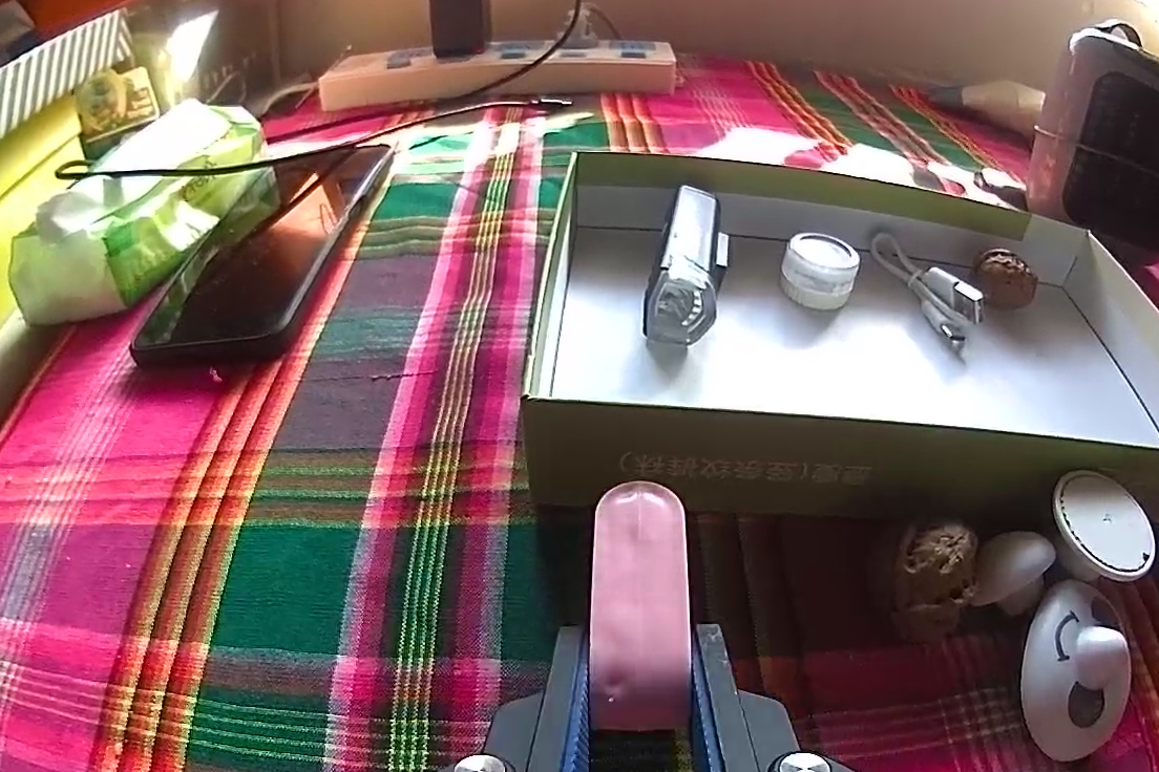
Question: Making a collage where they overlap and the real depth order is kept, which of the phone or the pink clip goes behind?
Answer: The phone

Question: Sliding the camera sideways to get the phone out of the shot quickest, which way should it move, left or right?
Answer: Right

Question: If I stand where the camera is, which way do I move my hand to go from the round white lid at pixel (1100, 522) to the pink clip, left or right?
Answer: Left

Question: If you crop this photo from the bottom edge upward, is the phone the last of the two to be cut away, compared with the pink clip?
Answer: Yes

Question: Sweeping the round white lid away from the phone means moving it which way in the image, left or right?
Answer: Right

